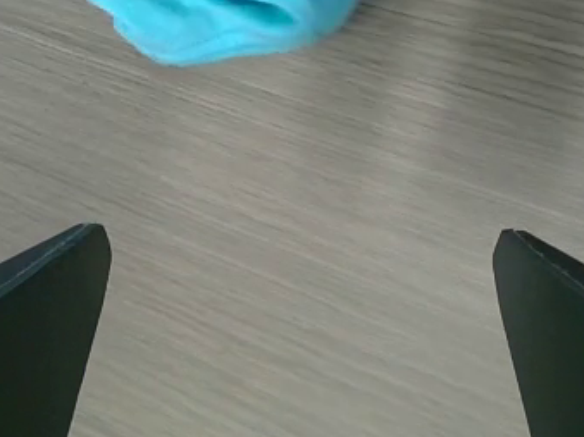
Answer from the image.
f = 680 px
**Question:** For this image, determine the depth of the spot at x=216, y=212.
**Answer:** 10.7 inches.

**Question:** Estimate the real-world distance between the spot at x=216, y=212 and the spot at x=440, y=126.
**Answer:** 3.9 inches.

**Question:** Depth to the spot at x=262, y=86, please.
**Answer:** 9.6 inches.

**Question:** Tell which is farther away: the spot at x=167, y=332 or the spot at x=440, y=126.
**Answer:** The spot at x=167, y=332.

